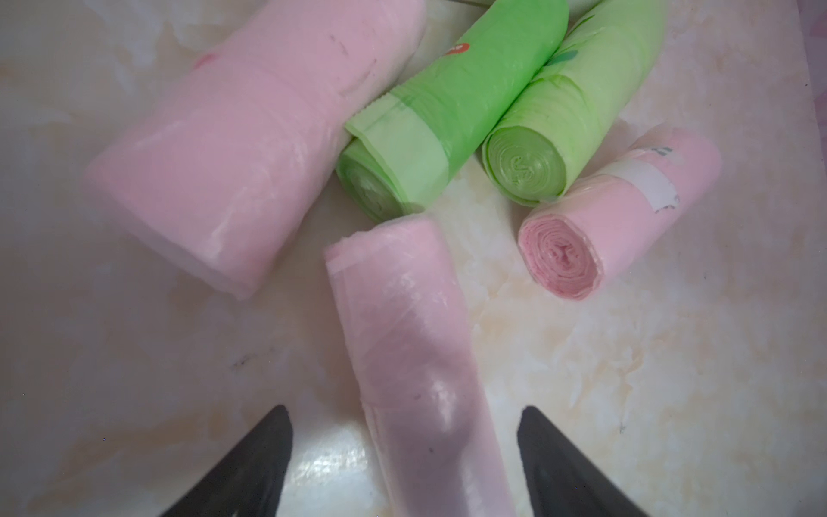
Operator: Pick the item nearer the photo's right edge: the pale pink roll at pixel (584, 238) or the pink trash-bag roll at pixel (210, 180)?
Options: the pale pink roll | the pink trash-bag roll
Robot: the pale pink roll
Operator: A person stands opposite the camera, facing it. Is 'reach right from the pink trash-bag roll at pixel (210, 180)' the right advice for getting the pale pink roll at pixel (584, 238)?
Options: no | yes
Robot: no
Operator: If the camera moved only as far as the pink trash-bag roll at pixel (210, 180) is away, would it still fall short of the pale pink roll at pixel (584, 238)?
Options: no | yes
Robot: yes
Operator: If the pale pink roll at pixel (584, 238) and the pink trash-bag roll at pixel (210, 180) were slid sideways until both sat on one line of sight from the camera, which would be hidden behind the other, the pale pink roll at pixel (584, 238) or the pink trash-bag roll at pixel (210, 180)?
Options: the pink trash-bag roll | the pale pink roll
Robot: the pale pink roll
